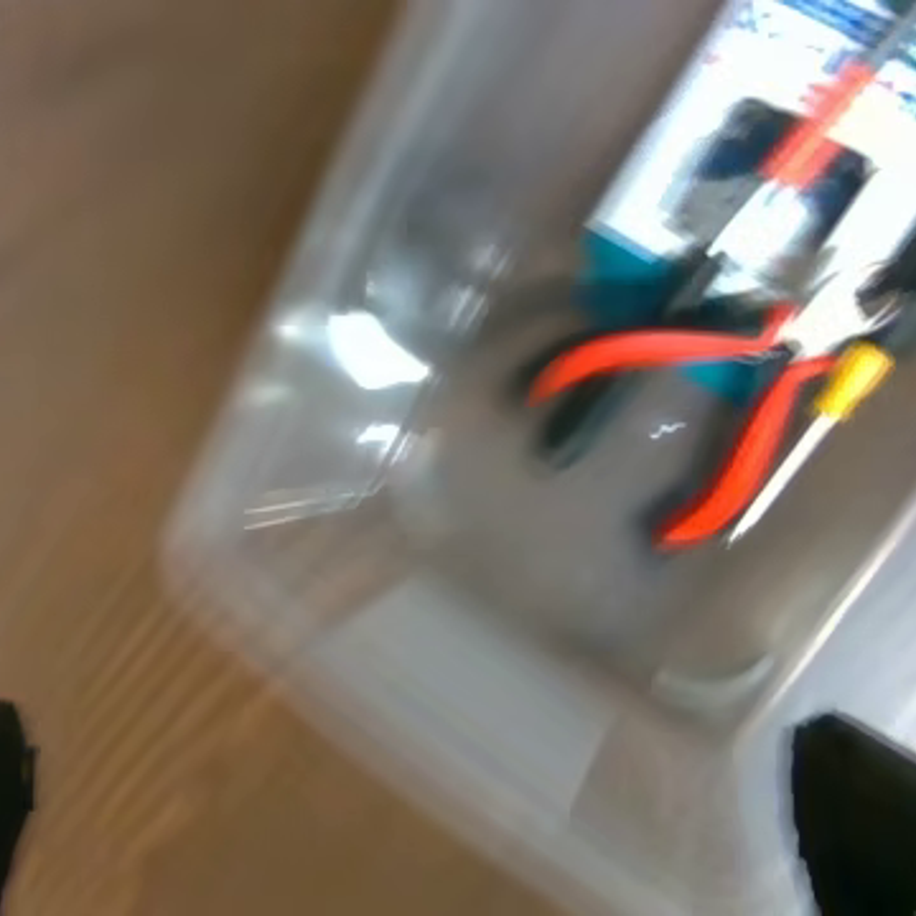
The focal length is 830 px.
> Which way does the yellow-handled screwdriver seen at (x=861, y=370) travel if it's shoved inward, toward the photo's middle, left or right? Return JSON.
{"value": "left"}
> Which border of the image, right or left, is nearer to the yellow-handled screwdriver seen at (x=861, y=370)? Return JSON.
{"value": "right"}
